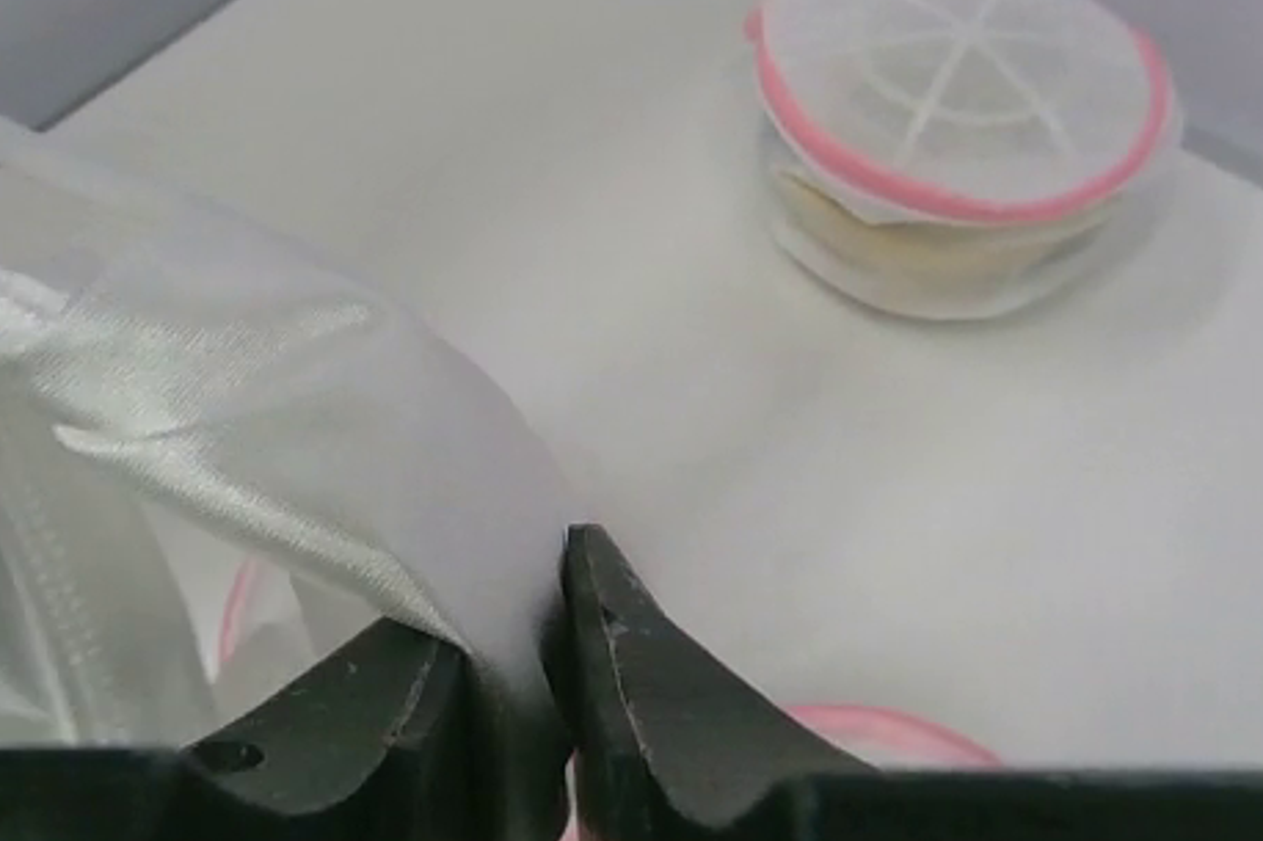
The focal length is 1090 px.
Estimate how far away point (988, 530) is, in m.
0.426
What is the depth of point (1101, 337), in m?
0.465
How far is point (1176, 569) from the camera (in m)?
0.410
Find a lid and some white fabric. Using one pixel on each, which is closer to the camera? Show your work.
Lid: at (955, 92), depth ≈ 41.0 cm
White fabric: at (188, 368), depth ≈ 10.6 cm
Depths: 10.6 < 41.0
Closer: white fabric
